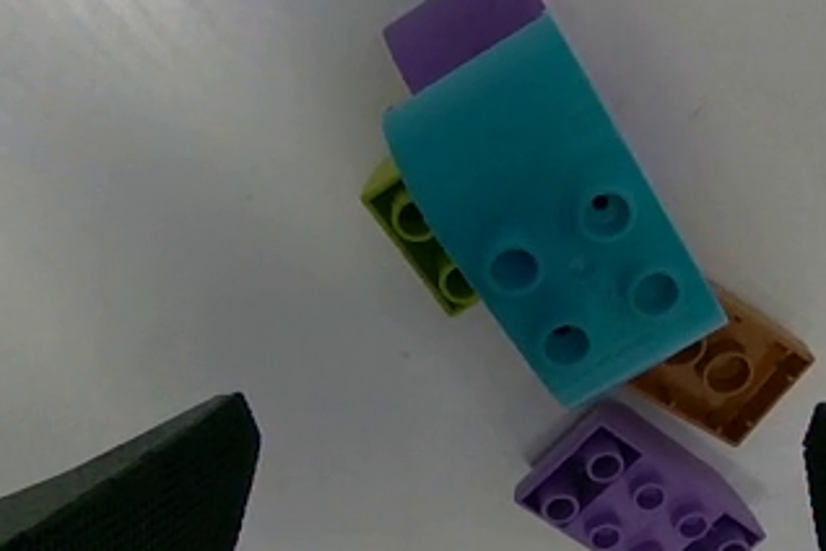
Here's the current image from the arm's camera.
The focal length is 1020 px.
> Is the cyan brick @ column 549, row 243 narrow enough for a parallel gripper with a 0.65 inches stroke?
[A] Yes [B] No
B
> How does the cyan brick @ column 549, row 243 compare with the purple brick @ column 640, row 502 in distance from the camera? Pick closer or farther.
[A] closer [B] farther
A
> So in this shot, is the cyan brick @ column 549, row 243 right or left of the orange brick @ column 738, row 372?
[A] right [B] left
B
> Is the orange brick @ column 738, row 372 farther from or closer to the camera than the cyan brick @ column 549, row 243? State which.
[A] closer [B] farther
B
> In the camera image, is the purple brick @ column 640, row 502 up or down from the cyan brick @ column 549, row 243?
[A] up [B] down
B
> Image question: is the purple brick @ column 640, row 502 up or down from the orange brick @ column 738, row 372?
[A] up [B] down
B
